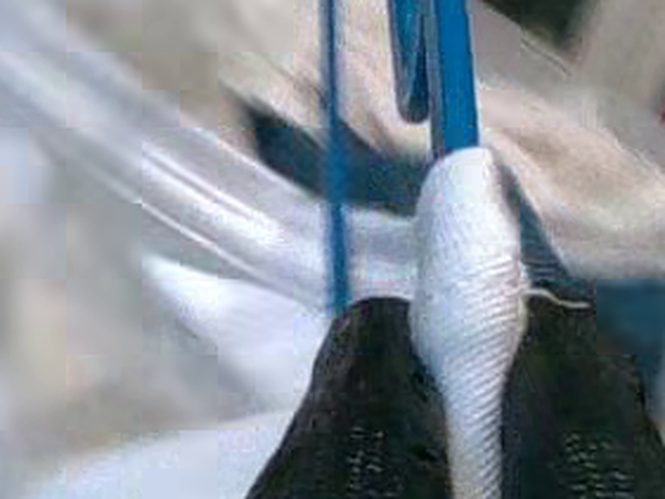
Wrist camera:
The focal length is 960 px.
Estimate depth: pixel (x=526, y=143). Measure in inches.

23.4 inches

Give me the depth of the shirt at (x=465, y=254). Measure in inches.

3.3 inches

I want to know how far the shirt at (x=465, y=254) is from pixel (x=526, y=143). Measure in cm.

52.6 centimetres

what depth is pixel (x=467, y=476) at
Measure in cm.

7.3 centimetres

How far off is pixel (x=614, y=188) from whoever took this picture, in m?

0.588 metres

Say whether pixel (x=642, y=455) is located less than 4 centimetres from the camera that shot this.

no

